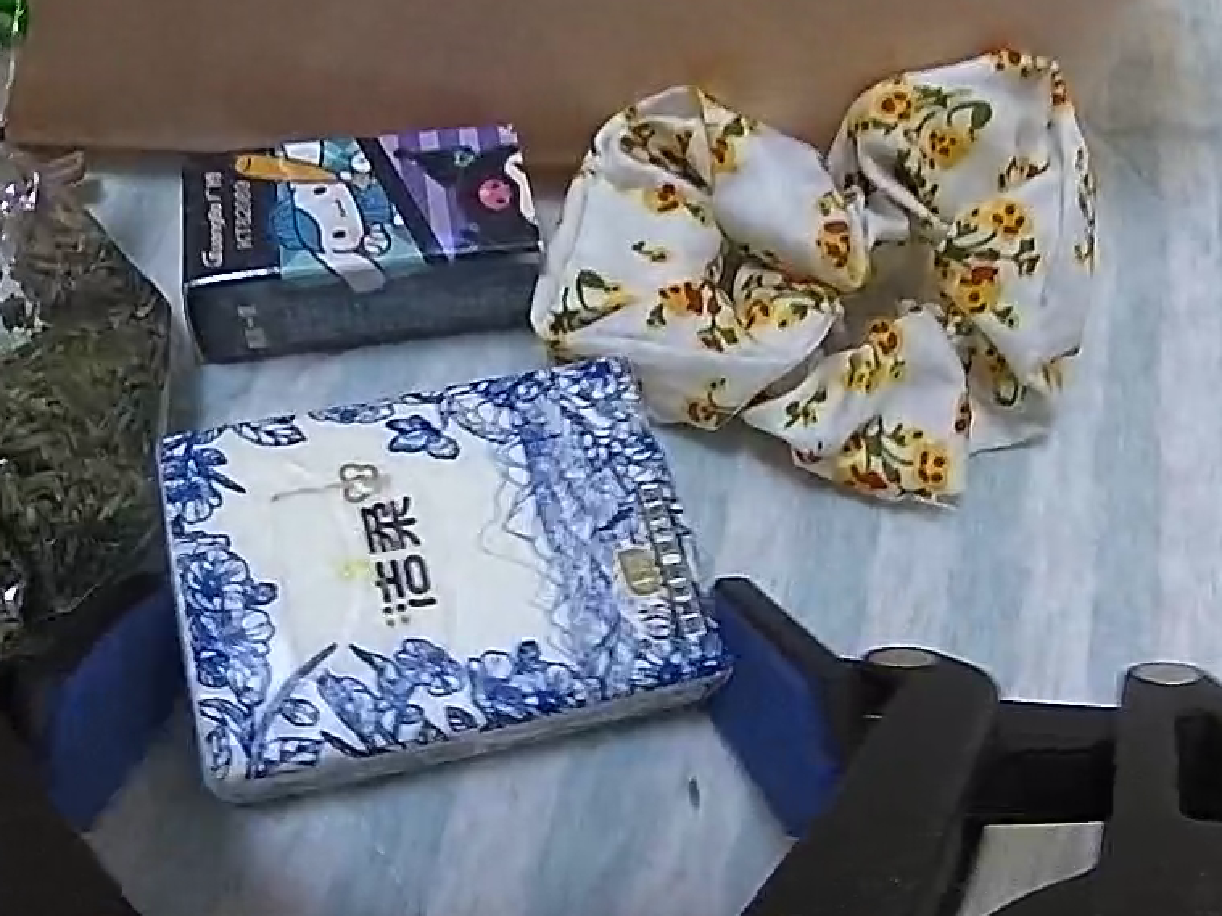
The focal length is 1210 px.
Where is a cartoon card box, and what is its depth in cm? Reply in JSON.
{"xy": [361, 232], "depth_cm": 16.6}
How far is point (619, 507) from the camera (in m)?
0.14
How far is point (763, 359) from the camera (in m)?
0.16
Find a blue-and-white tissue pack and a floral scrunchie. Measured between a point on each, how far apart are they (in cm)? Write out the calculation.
Blue-and-white tissue pack: at (440, 564), depth ≈ 14.1 cm
Floral scrunchie: at (844, 255), depth ≈ 16.4 cm
Offset in the image plane ≈ 6.9 cm
Depth offset = 16.4 - 14.1 = 2.3 cm
Straight-line distance = √(offset in the image plane² + depth offset²) = √(6.9² + 2.3²) = 7.3 cm
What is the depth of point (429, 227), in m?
0.17
